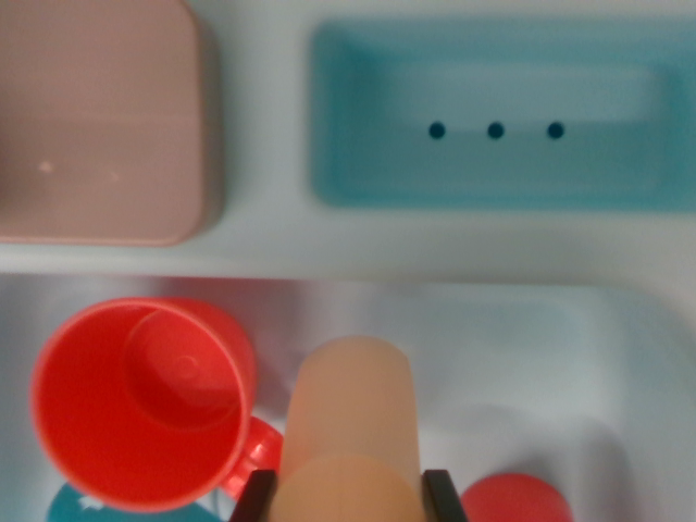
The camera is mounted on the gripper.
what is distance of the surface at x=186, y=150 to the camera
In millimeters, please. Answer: 132 mm
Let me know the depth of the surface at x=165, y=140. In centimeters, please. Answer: 13.1 cm
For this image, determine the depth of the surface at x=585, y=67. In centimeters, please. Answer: 17.7 cm
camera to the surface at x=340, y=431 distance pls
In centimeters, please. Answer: 13.3 cm
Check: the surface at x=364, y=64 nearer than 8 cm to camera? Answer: no
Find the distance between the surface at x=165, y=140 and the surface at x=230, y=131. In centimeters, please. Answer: 1.7 cm
